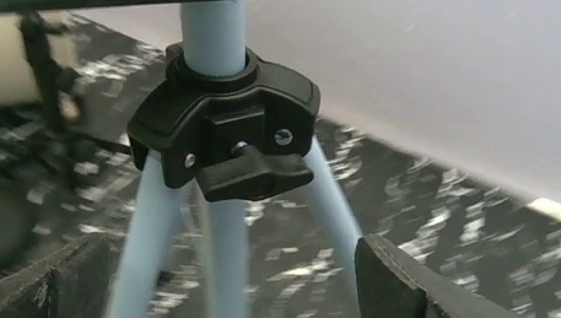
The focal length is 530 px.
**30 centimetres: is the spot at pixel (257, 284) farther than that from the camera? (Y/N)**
Y

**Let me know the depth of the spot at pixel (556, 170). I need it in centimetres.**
54.6 centimetres

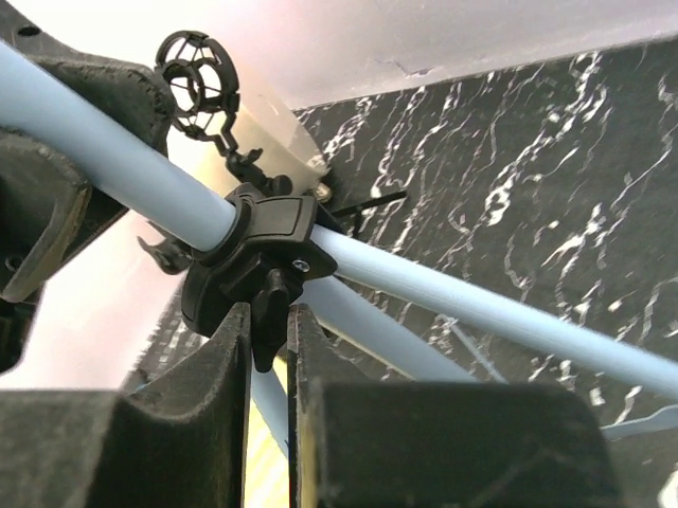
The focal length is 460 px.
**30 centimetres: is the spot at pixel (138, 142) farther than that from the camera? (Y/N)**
N

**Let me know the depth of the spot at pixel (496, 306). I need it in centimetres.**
15.8 centimetres

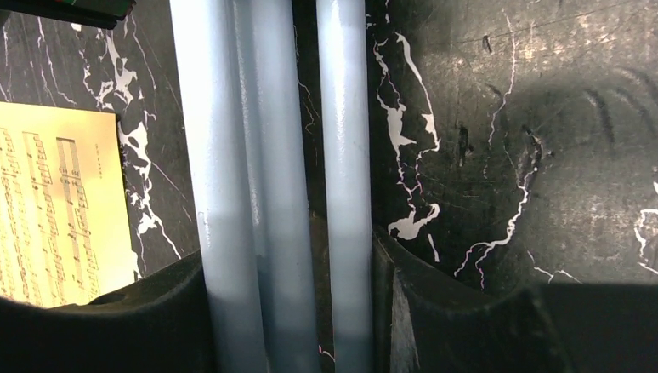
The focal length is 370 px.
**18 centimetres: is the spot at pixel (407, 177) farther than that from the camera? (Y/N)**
N

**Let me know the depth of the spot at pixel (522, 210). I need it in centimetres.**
12.5 centimetres

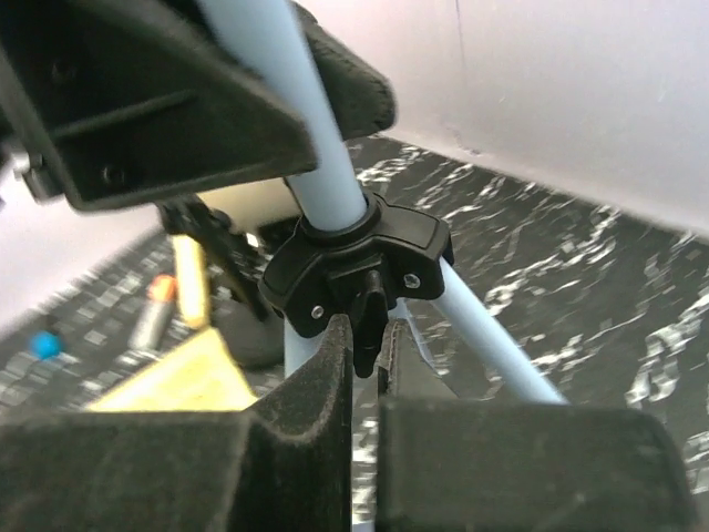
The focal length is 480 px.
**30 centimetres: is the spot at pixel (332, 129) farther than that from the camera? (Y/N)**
N

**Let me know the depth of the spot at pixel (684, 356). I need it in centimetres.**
38.2 centimetres

